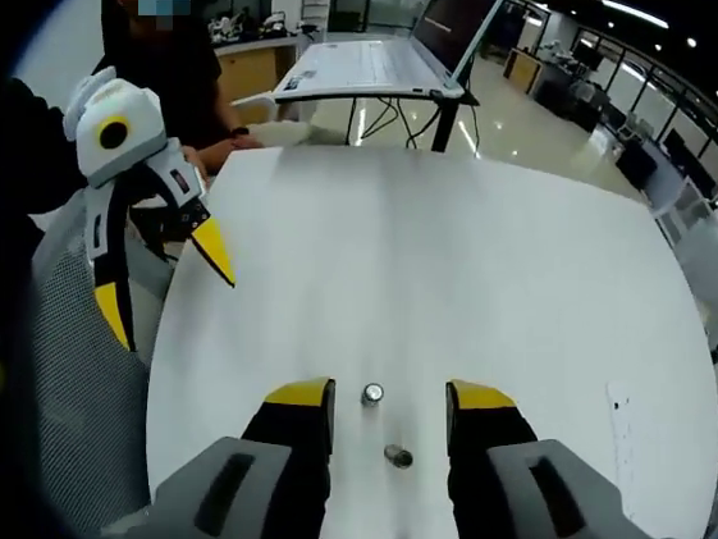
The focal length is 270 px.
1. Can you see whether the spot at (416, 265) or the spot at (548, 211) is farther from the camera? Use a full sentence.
Of the two, the spot at (416, 265) and the spot at (548, 211), the farther is the spot at (548, 211).
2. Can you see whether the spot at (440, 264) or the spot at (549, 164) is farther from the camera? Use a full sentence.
Of the two, the spot at (440, 264) and the spot at (549, 164), the farther is the spot at (549, 164).
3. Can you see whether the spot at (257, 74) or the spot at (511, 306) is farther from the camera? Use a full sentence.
Of the two, the spot at (257, 74) and the spot at (511, 306), the farther is the spot at (257, 74).
